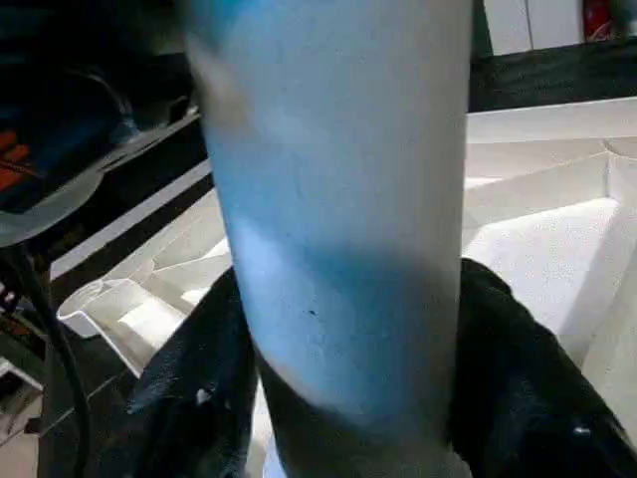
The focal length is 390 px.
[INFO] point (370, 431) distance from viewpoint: 3.0 inches
